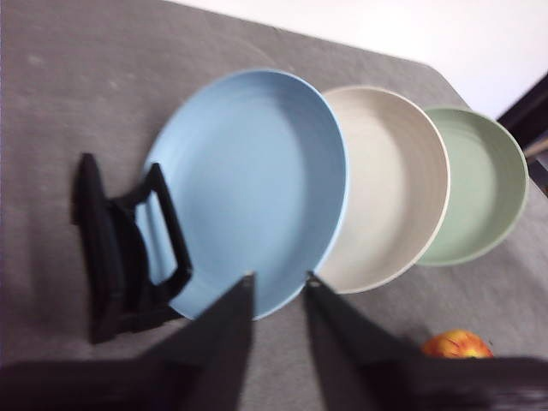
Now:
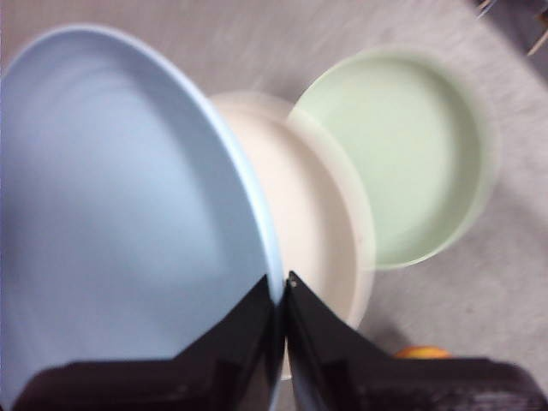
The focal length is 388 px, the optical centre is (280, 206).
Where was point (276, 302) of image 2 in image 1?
on the gripper
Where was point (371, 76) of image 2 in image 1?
[442, 121]
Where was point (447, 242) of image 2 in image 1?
[490, 247]
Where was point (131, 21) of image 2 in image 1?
[258, 64]
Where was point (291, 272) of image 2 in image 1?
on the gripper
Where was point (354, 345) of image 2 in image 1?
on the gripper
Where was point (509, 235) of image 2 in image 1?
[528, 301]
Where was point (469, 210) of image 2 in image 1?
[510, 224]
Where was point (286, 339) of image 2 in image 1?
on the gripper
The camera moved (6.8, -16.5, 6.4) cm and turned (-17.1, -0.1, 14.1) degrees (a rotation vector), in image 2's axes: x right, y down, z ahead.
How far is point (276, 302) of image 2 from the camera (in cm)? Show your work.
In image 1: it moves with the camera, so can't triangulate
Depth: about 11.0 cm
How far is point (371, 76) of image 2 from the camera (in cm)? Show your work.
In image 1: (442, 121)
Lens distortion: small
Without the rotation = (442, 121) rotated by (17.1, 0.1, -14.1) degrees = (421, -57)
Parallax in y = -57 - 76 = -133 px
Pixels from centre = -57 - 206 = -263 px
Depth = (focal length * move down - pixels from centre * move ahead) / parallax = (388 * (-16.5) - (-263) * 6.4) / (-133) = (-6402 - (-1683.2)) / (-133) = -4718.8 / (-133) = 35.5 cm
